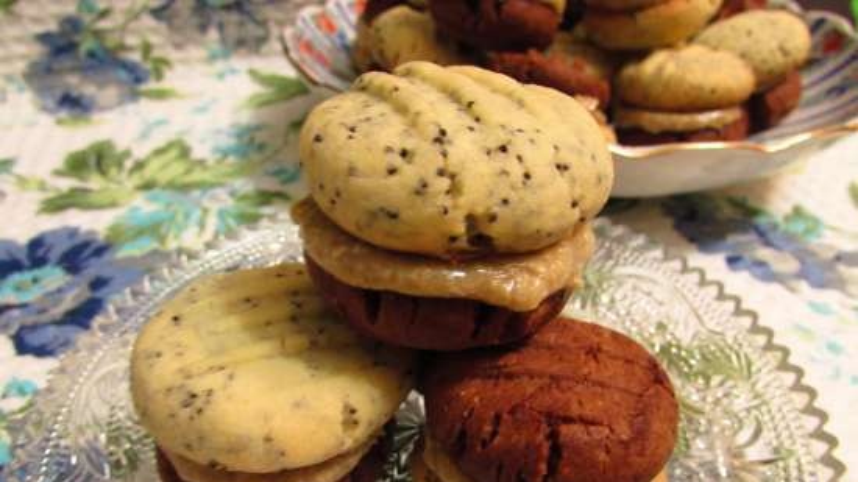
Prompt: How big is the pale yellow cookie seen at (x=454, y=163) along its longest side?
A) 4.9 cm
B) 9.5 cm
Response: A

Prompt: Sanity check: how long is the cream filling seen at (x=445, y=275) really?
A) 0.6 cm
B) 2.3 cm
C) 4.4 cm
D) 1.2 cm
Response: C

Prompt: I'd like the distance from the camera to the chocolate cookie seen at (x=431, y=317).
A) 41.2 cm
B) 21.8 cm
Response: B

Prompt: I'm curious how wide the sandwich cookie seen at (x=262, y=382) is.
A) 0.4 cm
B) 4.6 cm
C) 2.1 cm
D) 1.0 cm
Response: B

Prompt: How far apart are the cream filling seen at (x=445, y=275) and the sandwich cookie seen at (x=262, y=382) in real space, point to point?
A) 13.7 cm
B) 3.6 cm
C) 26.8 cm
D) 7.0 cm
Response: B

